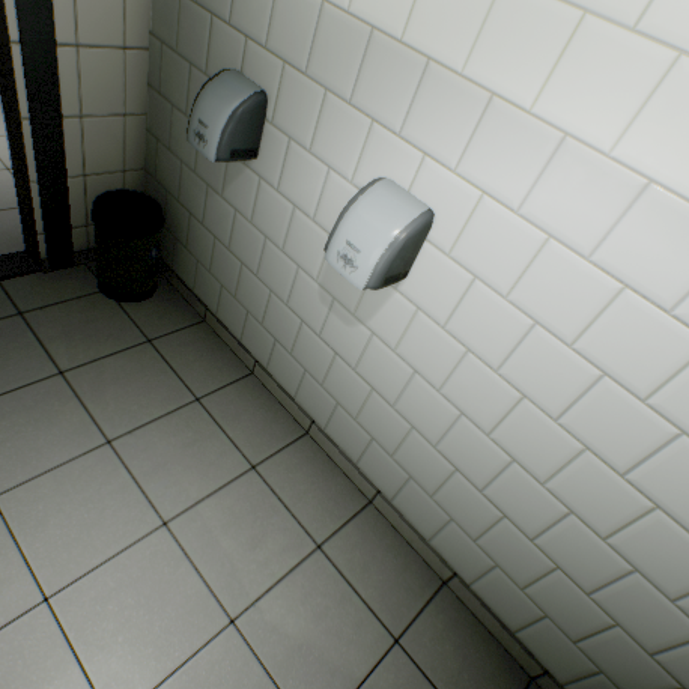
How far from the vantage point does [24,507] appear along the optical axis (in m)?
1.93

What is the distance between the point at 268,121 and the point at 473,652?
2.49 meters

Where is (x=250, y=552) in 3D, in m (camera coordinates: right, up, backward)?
(-0.42, -0.93, -2.11)

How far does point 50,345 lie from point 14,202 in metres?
1.41

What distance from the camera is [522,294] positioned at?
5.24 ft

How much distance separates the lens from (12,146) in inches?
95.6

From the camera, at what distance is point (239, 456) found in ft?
7.97

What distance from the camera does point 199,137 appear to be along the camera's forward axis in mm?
2082

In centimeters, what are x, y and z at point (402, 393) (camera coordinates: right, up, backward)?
(25, -21, -211)

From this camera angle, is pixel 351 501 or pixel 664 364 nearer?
pixel 664 364

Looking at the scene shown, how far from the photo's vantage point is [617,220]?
4.44 feet

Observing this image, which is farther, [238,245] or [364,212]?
[238,245]

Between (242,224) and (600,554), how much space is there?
2.08m

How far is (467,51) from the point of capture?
4.78 ft

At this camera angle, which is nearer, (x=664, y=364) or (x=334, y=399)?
(x=664, y=364)

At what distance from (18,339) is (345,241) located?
193 cm

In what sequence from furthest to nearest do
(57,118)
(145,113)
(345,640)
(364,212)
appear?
(145,113) > (57,118) > (345,640) > (364,212)

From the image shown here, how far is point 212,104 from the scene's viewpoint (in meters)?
2.01

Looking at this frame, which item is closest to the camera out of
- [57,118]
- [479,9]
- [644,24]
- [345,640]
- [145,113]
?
[644,24]

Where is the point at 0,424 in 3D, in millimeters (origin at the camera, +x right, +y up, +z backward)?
(-1595, -374, -2133)

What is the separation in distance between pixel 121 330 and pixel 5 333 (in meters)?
0.58

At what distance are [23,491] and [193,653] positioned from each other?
986 millimetres

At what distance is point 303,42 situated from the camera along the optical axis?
183 cm
